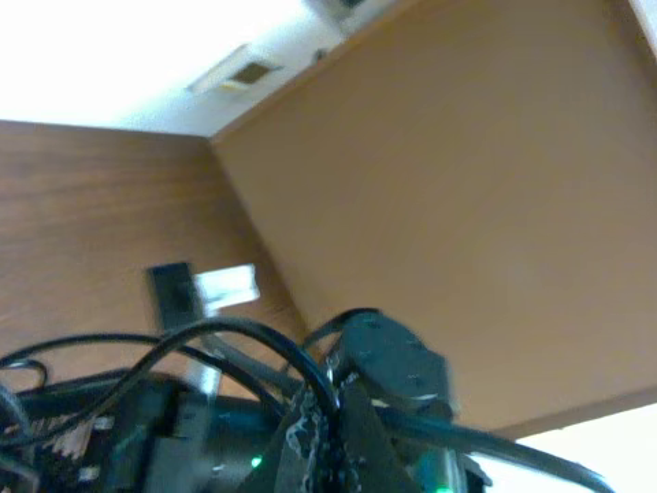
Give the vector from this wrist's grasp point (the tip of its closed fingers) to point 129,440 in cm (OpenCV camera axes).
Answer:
(-8.9, 5.1, 10.0)

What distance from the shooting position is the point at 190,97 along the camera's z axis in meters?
0.767

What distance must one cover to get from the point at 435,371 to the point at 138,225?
58.5cm

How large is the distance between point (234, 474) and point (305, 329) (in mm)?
757

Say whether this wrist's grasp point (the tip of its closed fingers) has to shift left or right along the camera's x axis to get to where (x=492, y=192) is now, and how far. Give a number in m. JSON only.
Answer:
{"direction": "right", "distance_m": 0.296}

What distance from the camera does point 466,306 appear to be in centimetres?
85.3

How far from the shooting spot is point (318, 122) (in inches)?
35.27

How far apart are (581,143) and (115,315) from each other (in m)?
0.765

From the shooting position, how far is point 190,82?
0.715m

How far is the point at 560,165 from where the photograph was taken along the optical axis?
74.9 centimetres

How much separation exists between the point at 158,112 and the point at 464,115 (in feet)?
1.766

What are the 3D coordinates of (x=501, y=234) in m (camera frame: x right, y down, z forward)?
(0.318, -0.021, 0.805)

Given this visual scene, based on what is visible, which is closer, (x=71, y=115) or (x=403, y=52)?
(x=71, y=115)

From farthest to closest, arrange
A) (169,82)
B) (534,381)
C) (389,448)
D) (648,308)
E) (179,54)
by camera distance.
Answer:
(534,381) → (648,308) → (169,82) → (179,54) → (389,448)

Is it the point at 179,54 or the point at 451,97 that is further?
the point at 451,97

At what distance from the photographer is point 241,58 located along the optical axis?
0.704m

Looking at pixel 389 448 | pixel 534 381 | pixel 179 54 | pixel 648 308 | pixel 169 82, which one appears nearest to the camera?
pixel 389 448

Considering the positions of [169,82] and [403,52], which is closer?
[169,82]

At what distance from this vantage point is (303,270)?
37.94 inches

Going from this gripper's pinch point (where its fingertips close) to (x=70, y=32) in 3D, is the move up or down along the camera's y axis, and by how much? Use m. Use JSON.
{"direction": "up", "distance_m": 0.266}

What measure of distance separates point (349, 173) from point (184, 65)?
1.203 feet

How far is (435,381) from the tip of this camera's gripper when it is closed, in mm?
143

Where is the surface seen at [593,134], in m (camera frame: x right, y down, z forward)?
(0.442, -0.186, 0.725)

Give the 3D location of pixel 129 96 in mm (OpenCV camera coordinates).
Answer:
(-297, -224, 669)

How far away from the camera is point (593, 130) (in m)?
0.725

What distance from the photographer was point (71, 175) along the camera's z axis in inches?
24.53

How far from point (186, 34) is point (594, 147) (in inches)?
25.87
